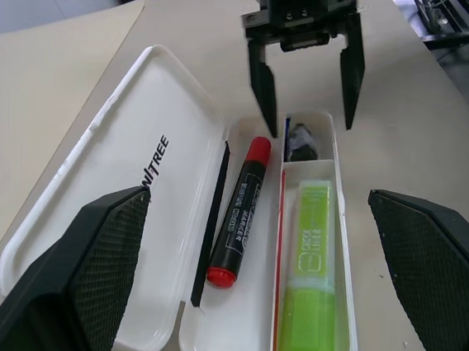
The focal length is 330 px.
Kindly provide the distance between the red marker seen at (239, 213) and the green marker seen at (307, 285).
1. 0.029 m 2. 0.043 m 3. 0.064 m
3. 0.064 m
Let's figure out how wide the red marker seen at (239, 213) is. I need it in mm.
18 mm
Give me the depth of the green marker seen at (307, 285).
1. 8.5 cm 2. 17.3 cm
2. 17.3 cm
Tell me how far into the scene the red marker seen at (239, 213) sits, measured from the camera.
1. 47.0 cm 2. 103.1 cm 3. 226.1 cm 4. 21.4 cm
4. 21.4 cm
